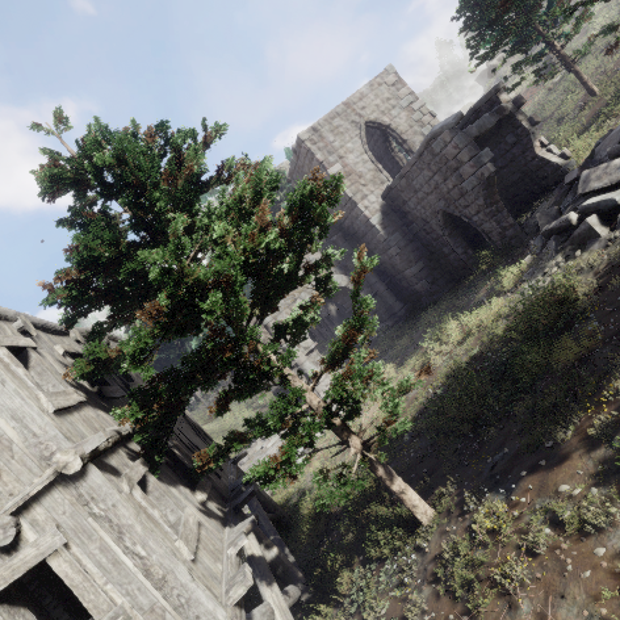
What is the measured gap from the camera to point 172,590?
15.7ft

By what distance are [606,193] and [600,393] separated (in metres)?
6.73

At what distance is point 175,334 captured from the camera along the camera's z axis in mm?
6818

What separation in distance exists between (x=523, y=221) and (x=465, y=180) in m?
3.40

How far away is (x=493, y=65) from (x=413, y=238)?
81.8 metres

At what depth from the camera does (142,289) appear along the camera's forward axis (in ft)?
24.8

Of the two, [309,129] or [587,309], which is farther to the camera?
[309,129]

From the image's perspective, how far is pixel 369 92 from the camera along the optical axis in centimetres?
2045

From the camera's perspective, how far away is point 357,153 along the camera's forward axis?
1987 centimetres

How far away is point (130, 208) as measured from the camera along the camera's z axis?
7.26 meters

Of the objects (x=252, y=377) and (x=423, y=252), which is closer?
(x=252, y=377)

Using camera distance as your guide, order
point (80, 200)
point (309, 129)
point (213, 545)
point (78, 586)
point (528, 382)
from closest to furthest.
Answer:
point (78, 586)
point (213, 545)
point (80, 200)
point (528, 382)
point (309, 129)

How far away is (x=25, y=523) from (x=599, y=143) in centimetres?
1641

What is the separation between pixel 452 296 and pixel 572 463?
11.9 meters

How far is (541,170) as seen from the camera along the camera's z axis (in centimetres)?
1650

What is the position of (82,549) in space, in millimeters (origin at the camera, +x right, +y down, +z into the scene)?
(-2715, 2847, 4708)

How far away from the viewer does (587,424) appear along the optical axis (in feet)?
20.8

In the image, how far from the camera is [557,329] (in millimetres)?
9352

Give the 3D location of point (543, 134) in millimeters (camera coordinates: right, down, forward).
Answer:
(12532, -9475, 24155)

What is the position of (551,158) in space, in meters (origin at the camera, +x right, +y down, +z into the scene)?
(8.59, -5.43, 16.00)

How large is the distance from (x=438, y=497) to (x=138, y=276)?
283 inches

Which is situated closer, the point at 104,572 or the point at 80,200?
the point at 104,572

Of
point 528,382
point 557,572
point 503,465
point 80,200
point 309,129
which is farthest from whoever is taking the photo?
point 309,129
